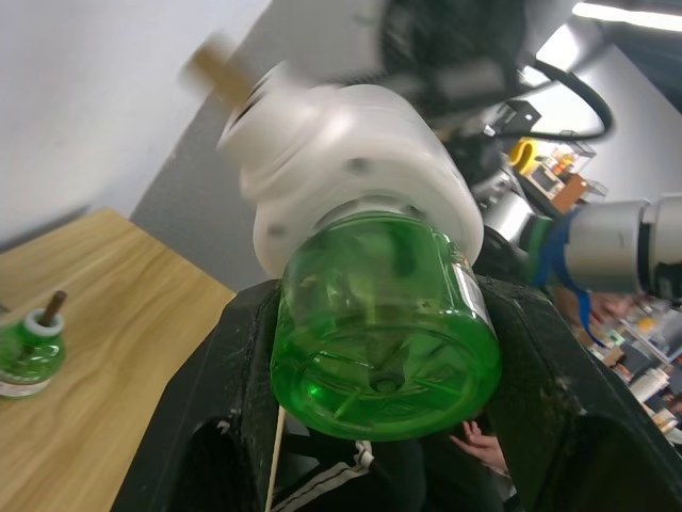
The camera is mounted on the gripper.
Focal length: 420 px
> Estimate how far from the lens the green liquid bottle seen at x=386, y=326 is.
0.069 meters
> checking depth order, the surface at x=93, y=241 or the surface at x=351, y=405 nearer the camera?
the surface at x=351, y=405
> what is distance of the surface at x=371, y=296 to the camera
0.072 meters
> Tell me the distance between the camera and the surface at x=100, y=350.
0.343 meters
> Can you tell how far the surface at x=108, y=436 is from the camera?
0.289 meters
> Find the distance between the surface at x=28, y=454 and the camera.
0.248 meters
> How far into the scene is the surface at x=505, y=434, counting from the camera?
0.075 meters
